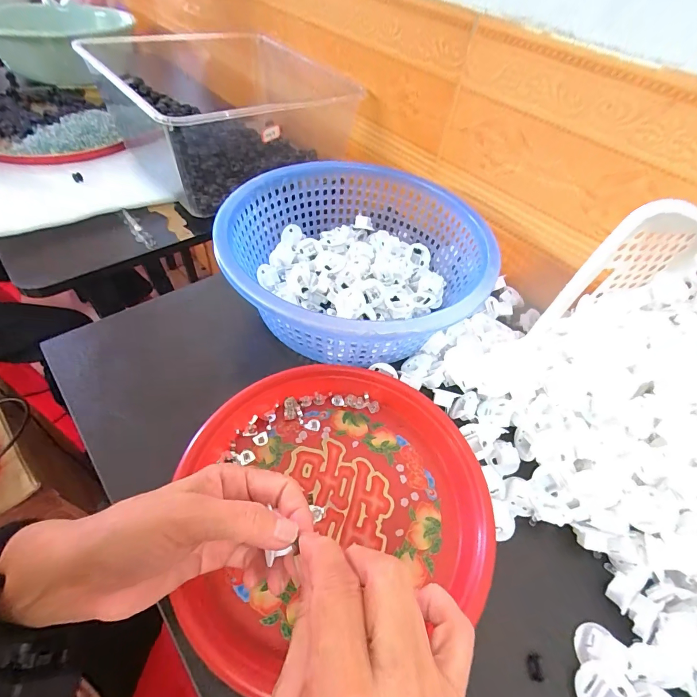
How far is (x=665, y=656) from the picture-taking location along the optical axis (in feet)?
0.824

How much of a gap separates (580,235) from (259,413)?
1.277 ft

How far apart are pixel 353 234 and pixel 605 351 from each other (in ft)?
1.015

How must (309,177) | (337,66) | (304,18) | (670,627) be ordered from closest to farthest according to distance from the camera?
(670,627)
(309,177)
(304,18)
(337,66)

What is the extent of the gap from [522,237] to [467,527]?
35.6 centimetres

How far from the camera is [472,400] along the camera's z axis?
0.369 metres

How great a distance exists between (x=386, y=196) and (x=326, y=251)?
0.113 meters

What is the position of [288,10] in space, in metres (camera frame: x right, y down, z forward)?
(-0.082, -0.464, 0.512)

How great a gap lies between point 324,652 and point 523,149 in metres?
0.495

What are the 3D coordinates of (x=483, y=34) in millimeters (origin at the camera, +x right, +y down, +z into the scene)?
(146, -338, 401)

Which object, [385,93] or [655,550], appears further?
[385,93]

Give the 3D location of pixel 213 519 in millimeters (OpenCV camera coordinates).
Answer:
(-69, 87, 189)

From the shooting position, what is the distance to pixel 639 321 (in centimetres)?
34.2

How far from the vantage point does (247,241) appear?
419 millimetres

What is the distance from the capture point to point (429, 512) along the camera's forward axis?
30.8 centimetres

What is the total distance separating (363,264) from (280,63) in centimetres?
44.8

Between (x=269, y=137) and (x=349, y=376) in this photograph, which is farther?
(x=269, y=137)

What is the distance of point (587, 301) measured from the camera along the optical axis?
0.359 metres

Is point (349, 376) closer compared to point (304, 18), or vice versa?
point (349, 376)

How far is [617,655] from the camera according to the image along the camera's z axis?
25.1cm

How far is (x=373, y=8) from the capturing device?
17.90 inches

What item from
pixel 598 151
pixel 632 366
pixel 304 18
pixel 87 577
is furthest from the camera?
pixel 304 18

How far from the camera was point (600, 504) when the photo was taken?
303 mm
